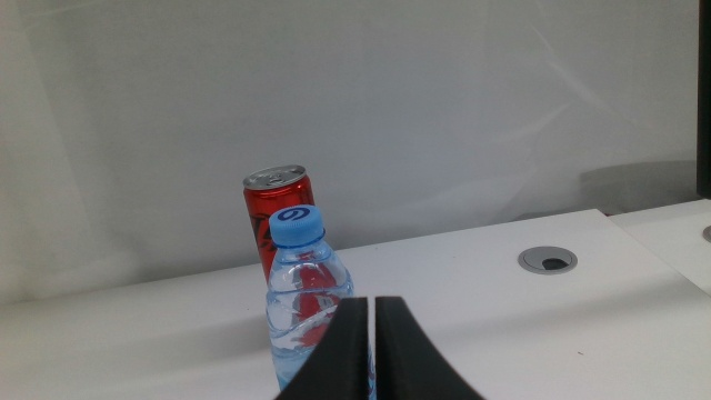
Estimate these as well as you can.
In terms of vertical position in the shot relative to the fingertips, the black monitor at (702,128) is further up.
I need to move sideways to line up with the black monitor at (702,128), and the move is 26.9 centimetres to the right.
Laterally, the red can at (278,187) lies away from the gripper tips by 6.8 centimetres to the left.
